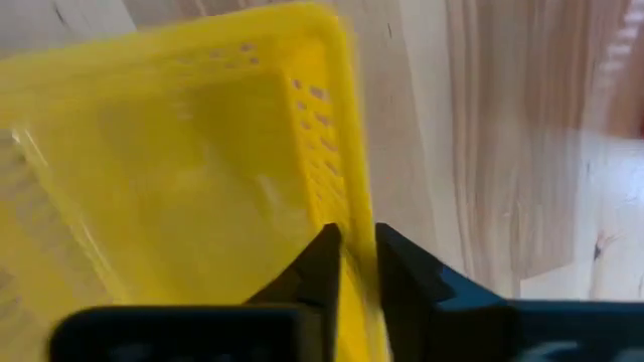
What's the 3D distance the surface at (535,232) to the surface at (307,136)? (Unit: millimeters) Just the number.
135
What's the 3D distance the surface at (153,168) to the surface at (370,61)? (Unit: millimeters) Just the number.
92
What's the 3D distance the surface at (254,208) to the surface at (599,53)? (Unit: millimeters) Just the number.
159
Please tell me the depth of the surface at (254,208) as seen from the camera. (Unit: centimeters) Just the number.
13.8
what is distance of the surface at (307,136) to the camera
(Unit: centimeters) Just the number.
12.4
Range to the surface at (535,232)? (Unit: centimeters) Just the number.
17.2
